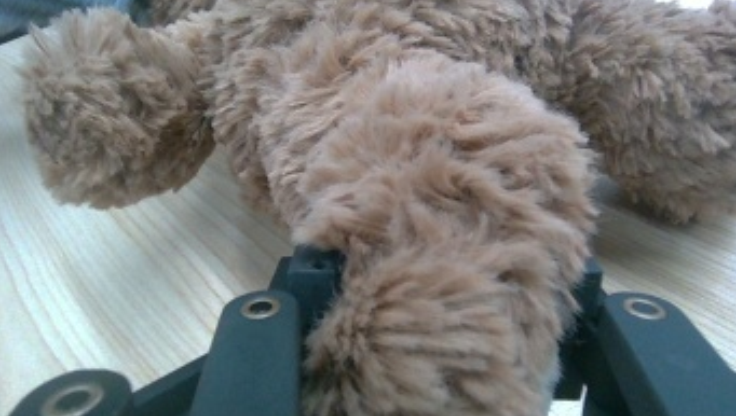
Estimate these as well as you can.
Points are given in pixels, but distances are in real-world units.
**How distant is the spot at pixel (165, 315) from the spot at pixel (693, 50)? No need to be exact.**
0.21m.

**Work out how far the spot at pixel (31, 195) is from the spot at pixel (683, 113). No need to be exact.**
0.32m.

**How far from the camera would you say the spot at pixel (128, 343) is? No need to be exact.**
0.18m.

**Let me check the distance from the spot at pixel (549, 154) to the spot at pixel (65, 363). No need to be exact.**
0.19m.

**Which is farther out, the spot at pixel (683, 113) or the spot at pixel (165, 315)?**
The spot at pixel (165, 315).

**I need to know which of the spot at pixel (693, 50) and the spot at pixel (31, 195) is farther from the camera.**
The spot at pixel (31, 195).

